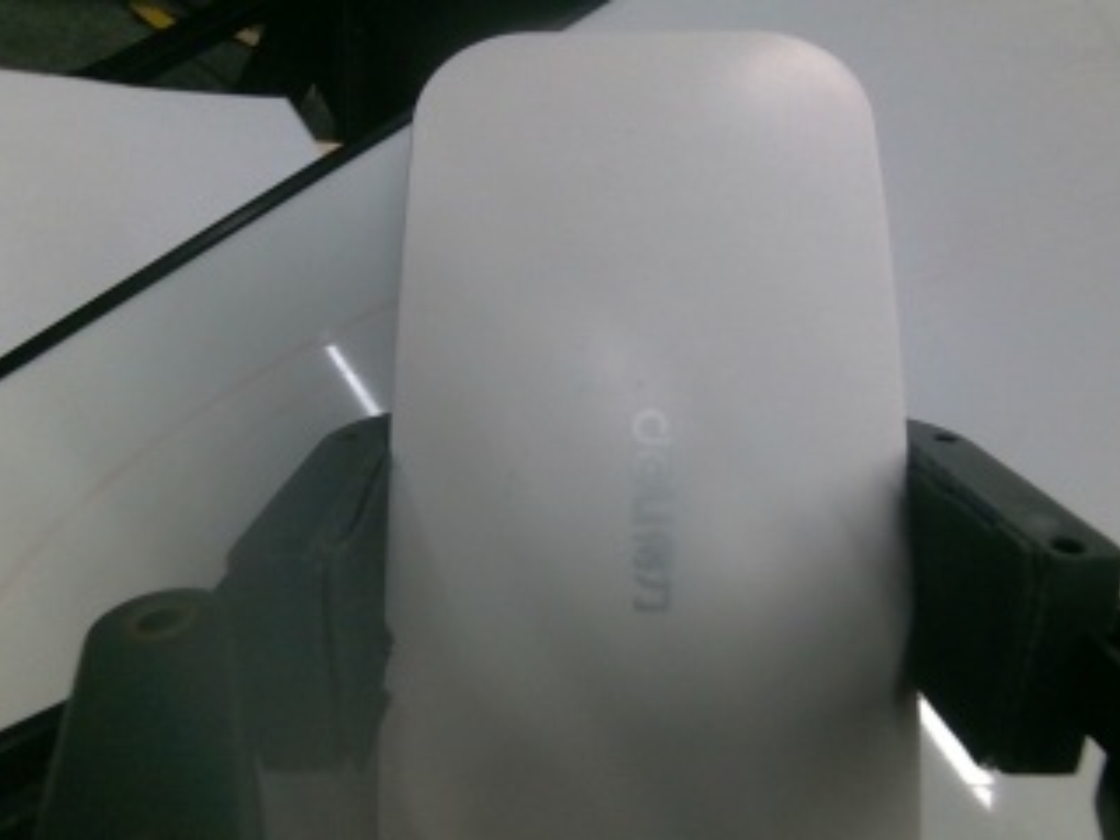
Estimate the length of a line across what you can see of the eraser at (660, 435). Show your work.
Actual size ≈ 5.8 cm
Opposite edges: (393, 435), (904, 435)
Apparent size = 904 - 393 = 511 px
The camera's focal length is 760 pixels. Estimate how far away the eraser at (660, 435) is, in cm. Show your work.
Depth = focal length * actual size / apparent size = 760 * 5.8 / 511 = 8.6 cm
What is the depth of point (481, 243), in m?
0.092
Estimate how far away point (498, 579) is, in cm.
8.3
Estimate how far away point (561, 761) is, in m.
0.081
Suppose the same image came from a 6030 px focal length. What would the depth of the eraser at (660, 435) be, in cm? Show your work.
Depth = focal length * actual size / apparent size = 6030 * 5.8 / 511 = 68.4 cm
